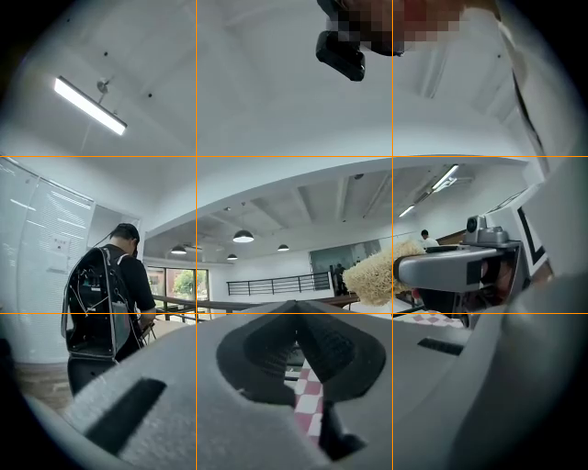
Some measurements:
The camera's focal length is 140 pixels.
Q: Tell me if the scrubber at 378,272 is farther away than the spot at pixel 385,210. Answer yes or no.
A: No
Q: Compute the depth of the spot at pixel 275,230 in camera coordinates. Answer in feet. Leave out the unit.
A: 23
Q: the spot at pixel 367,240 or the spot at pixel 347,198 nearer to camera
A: spot at pixel 347,198
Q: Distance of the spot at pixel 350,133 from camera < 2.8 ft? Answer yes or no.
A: No
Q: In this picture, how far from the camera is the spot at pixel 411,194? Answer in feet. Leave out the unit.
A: 16
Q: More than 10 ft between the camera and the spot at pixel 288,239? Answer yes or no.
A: Yes
